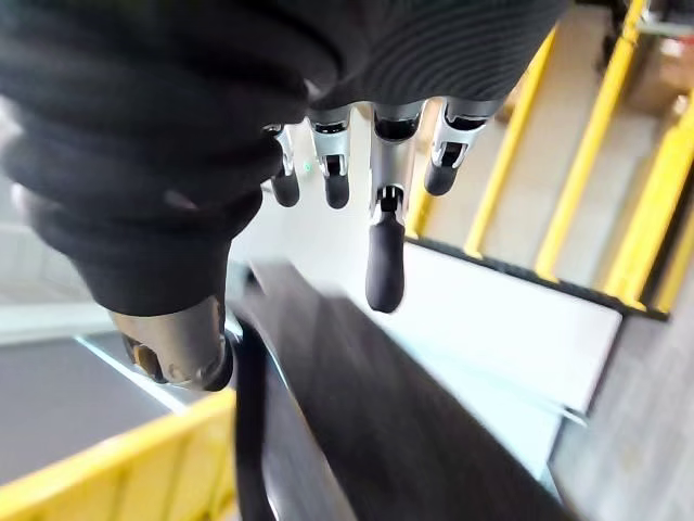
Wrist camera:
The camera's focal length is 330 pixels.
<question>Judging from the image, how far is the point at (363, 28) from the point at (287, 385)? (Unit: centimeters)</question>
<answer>8.8 cm</answer>
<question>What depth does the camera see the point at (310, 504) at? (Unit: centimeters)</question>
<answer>10.6 cm</answer>
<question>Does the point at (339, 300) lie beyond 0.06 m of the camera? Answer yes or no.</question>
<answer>yes</answer>
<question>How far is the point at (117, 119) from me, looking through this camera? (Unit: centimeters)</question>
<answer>4.2 cm</answer>
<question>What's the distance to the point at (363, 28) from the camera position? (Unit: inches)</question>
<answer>1.9 in</answer>
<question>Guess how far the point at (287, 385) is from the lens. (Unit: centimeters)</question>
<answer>9.9 cm</answer>
